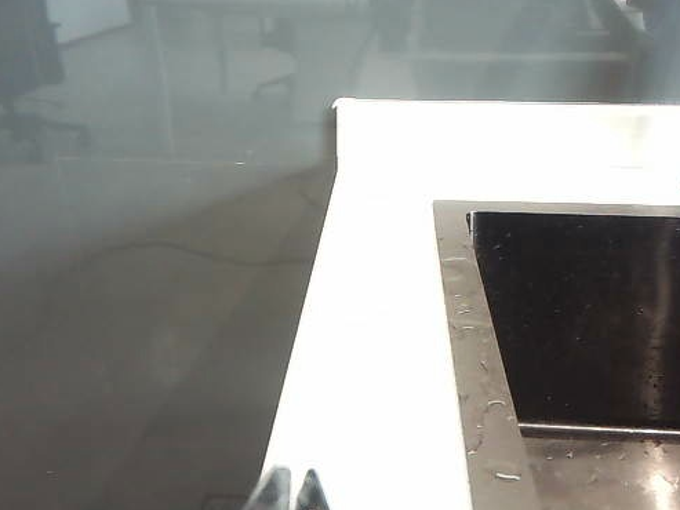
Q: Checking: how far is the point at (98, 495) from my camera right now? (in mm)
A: Approximately 841 mm.
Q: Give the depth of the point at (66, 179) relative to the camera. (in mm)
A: Approximately 649 mm.
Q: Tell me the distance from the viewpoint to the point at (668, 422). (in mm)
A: Approximately 530 mm.
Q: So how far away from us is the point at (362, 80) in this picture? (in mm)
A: Approximately 594 mm.
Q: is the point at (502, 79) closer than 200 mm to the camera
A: No.
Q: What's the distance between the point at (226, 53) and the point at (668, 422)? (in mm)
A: Approximately 511 mm.
